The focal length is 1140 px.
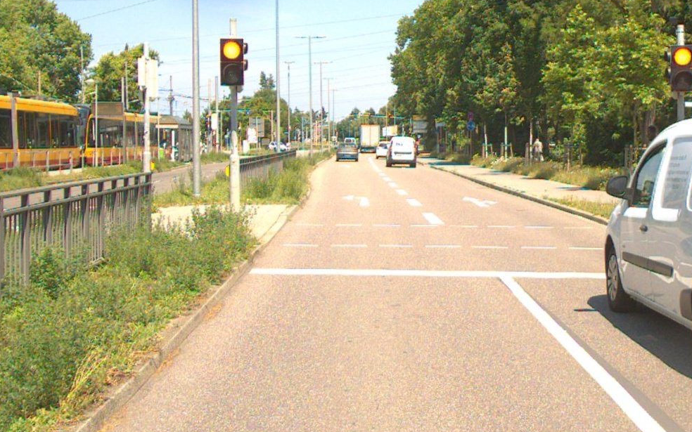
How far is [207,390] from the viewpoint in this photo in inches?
279

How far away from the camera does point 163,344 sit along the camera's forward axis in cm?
813

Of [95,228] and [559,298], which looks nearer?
[559,298]

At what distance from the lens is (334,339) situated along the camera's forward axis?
8870mm

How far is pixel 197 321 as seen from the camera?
9.42 meters

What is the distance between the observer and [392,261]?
576 inches

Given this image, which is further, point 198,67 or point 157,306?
point 198,67

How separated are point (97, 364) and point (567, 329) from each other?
445 cm

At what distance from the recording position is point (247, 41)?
18590mm

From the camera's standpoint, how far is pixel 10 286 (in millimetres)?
9099

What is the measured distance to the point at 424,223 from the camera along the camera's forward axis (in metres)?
21.1

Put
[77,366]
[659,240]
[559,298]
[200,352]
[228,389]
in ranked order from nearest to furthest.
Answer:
1. [77,366]
2. [228,389]
3. [200,352]
4. [659,240]
5. [559,298]

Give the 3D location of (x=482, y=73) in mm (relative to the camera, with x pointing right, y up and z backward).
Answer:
(8504, 8482, -70102)

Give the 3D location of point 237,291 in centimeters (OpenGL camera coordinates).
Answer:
(-109, -73, -1165)

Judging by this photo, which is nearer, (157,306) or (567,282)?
(157,306)

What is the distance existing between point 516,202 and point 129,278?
62.8ft

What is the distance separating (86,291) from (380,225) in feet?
36.4

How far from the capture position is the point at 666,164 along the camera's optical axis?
893 cm

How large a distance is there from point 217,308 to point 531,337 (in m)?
3.02

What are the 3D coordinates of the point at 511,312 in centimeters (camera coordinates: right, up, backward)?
(150, -84, -1031)

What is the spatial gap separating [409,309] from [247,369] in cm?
296

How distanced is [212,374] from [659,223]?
3701 millimetres

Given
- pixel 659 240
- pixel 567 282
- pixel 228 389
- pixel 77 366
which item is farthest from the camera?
pixel 567 282
